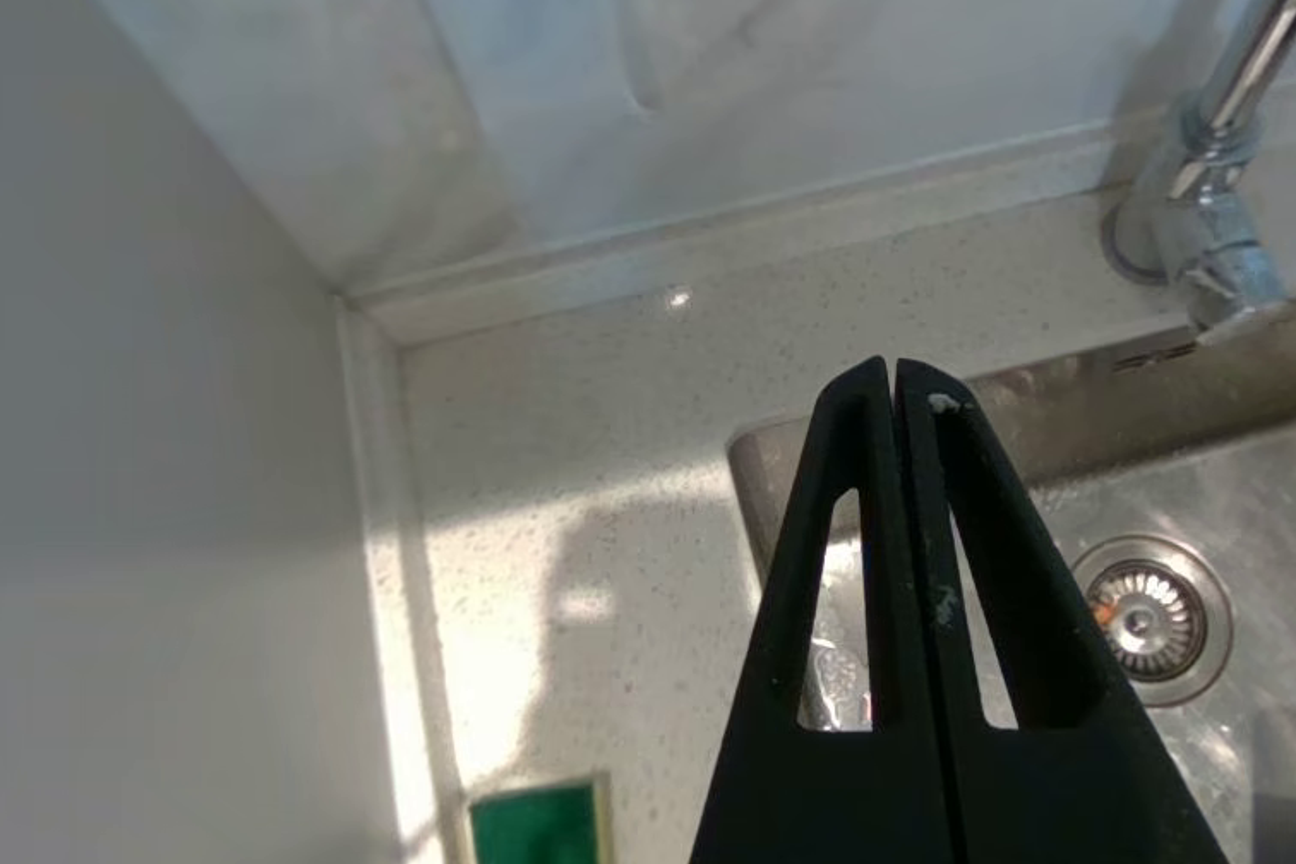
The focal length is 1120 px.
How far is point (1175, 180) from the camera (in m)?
0.519
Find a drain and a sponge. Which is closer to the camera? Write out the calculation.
Drain: at (1156, 600), depth: about 74.8 cm
Sponge: at (539, 827), depth: about 48.4 cm
Compare the depths: 48.4 < 74.8
Answer: sponge
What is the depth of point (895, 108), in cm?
51.7
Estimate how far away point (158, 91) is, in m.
0.389
